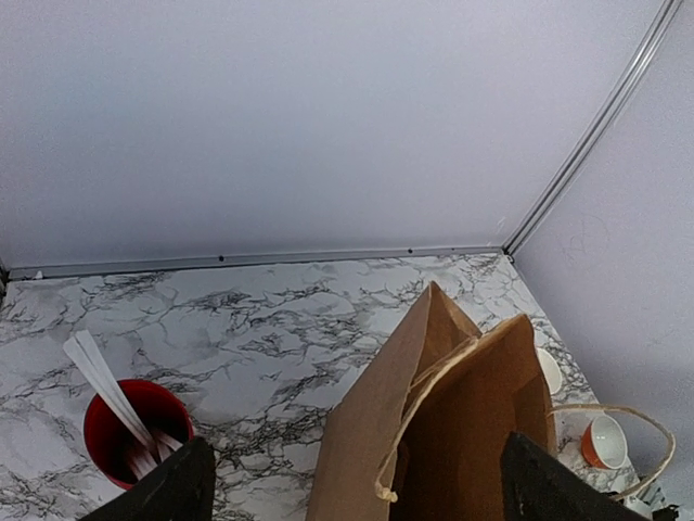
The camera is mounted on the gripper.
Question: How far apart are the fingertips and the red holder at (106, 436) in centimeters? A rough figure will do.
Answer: 35 cm

